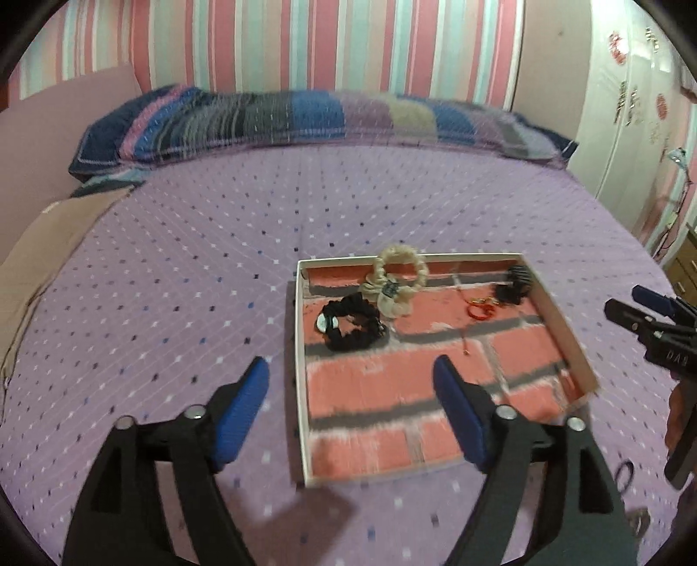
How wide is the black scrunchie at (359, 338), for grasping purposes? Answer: 5.9 cm
